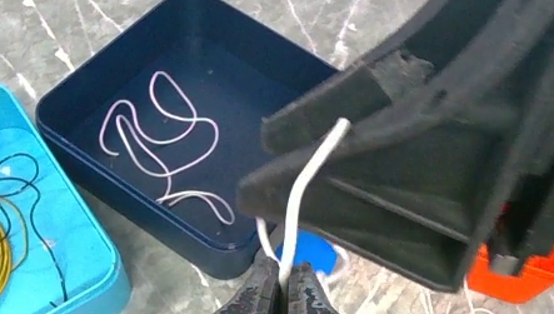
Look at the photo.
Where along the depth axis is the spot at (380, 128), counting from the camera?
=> 15.5 centimetres.
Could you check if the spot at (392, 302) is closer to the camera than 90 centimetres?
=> Yes.
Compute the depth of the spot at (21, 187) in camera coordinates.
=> 41.9 centimetres.
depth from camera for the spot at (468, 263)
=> 16.2 centimetres.
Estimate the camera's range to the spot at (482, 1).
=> 17.5 centimetres.
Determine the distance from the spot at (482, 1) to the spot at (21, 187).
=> 36.3 centimetres.
